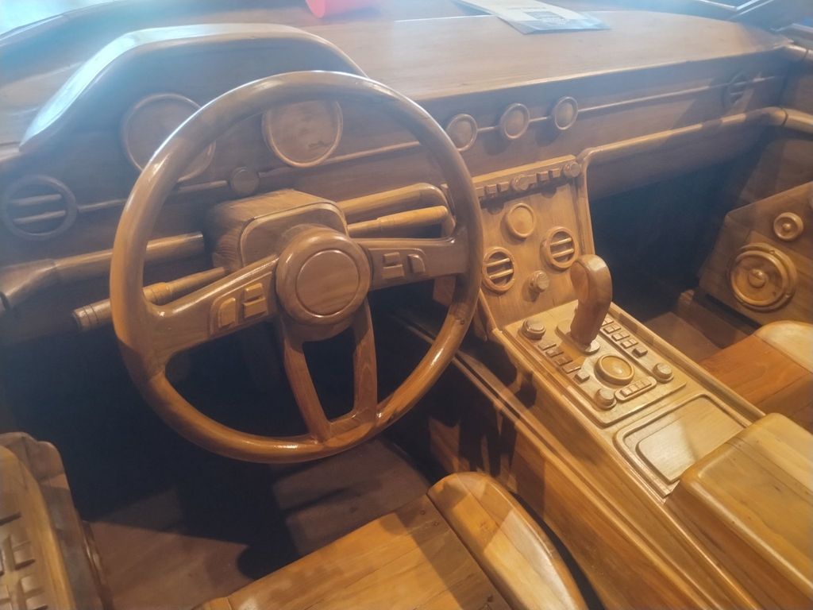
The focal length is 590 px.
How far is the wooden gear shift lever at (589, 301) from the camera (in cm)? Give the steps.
Edge pixels: (590, 254), (588, 348)
True size ≈ 15.0 cm
Apparent size = sqrt((590 - 588)^2 + (348 - 254)^2) = 94 px
Distance from the camera = focal length * true size / apparent size = 590 * 15.0 / 94 = 94.1 cm
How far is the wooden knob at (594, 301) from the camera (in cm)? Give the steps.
Edge pixels: (589, 254), (587, 348)
True size ≈ 14.9 cm
Apparent size = sqrt((589 - 587)^2 + (348 - 254)^2) = 94 px
Distance from the camera = focal length * true size / apparent size = 590 * 14.9 / 94 = 93.5 cm
